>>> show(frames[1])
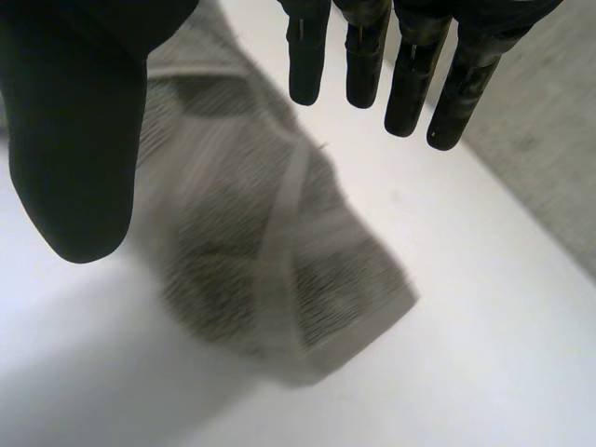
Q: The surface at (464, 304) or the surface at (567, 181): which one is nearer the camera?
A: surface at (464, 304)
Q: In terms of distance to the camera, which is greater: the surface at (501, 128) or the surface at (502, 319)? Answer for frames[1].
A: surface at (501, 128)
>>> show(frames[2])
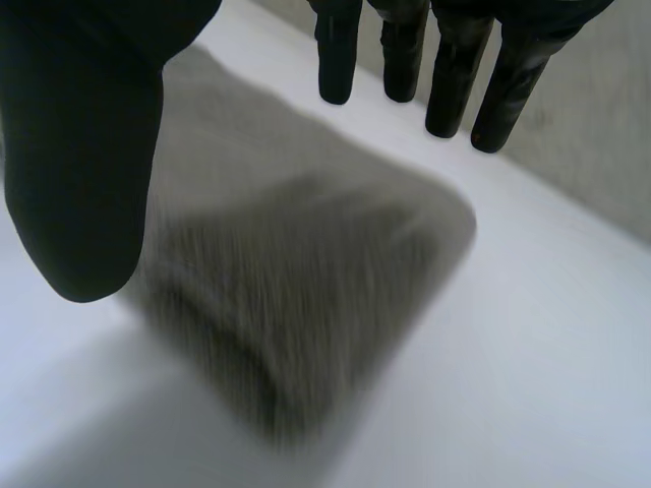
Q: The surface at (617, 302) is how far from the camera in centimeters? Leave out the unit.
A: 45.1
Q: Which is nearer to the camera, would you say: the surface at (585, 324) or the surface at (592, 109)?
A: surface at (585, 324)
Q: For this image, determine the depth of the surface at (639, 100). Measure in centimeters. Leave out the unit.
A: 52.1
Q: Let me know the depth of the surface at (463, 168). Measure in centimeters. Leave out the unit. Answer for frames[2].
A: 54.8
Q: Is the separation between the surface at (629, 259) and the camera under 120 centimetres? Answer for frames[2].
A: yes
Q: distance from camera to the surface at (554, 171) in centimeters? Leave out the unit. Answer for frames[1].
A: 57.6
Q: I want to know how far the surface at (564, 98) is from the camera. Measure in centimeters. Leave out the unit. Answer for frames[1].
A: 54.7
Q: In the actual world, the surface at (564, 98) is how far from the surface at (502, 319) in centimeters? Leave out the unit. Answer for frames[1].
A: 36.1
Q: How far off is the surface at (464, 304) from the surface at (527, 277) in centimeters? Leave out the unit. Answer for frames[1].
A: 15.0
